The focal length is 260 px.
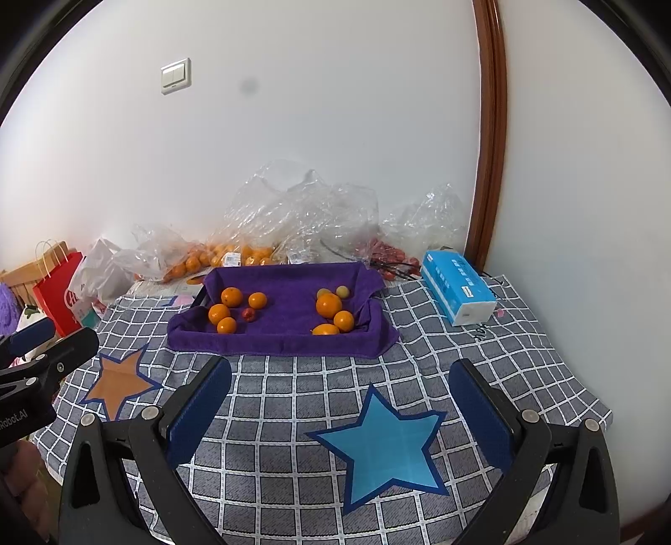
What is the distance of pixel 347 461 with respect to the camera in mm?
239

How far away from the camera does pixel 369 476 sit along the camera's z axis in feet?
0.733

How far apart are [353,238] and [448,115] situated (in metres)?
0.410

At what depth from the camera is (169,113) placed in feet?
1.428

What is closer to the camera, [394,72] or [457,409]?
[457,409]

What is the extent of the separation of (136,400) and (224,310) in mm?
224

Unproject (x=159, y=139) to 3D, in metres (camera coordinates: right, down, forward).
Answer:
(-0.469, -0.378, 0.468)

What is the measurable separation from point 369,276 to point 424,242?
0.200 m

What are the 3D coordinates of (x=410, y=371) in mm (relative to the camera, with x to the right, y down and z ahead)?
(97, 119, 334)

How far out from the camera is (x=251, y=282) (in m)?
0.521

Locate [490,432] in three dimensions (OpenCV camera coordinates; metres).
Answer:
(0.051, 0.050, 0.067)

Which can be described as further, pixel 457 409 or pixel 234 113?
pixel 234 113

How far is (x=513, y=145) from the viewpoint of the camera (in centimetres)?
45.6

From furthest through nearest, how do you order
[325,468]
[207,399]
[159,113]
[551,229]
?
[159,113], [551,229], [325,468], [207,399]

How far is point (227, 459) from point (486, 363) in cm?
37.9

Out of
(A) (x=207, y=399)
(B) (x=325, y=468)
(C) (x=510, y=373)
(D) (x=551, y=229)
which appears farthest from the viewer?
(D) (x=551, y=229)

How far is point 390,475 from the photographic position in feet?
0.733

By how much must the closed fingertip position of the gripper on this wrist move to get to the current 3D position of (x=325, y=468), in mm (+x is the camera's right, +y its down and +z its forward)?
(-17, 163, 103)

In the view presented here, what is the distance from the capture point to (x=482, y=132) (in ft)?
1.686

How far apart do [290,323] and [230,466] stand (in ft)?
0.835

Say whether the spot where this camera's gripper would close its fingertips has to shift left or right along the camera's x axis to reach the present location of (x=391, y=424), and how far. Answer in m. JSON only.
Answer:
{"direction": "right", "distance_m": 0.060}

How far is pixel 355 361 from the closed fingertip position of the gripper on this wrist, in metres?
0.247

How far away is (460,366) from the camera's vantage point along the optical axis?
3.80 inches

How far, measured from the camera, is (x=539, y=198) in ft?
1.362

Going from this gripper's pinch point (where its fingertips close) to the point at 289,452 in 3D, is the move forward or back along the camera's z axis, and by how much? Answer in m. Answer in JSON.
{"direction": "forward", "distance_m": 0.114}

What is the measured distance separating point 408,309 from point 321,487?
0.330 meters

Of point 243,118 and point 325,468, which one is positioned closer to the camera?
point 325,468
